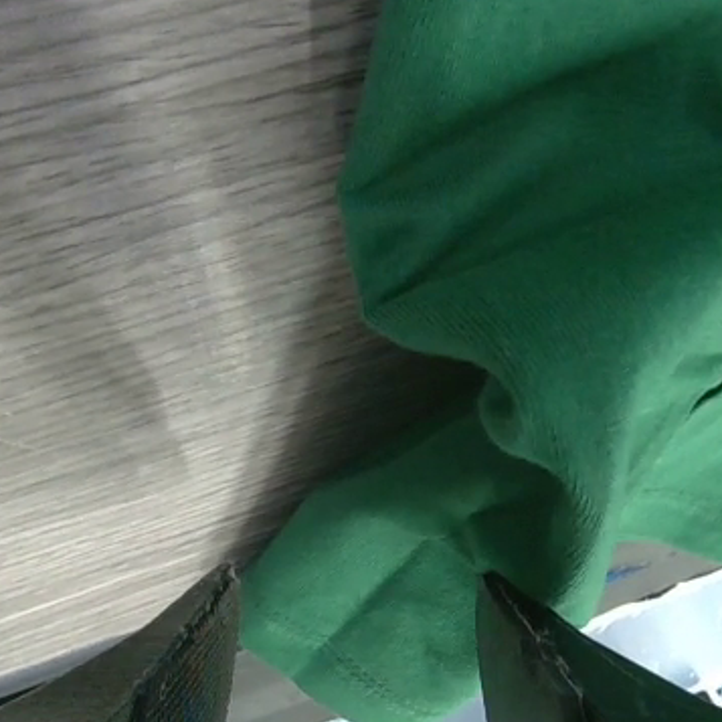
1. how far r the fingers from the green cloth @ (712, 219)
(Unit: meters) Answer in JSON.
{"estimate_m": 0.086}
